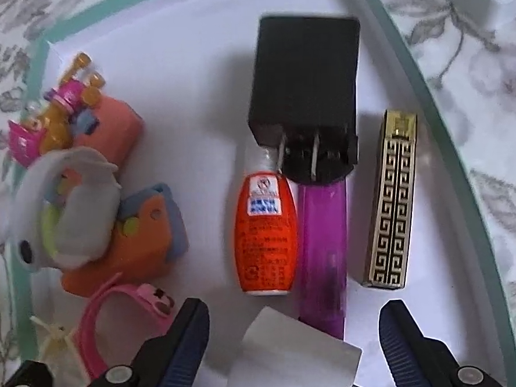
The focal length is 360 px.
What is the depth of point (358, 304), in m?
0.154
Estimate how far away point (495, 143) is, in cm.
16.8
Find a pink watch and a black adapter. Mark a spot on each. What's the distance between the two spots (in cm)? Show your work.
Pink watch: pixel (156, 301), depth ≈ 14.2 cm
Black adapter: pixel (301, 107), depth ≈ 12.3 cm
Gap in the image plane ≈ 9.7 cm
Depth gap = 14.2 - 12.3 = 1.9 cm
Distance = √(gap in the image plane² + depth gap²) = √(9.7² + 1.9²) = 9.9 cm
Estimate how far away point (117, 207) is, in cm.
15.5
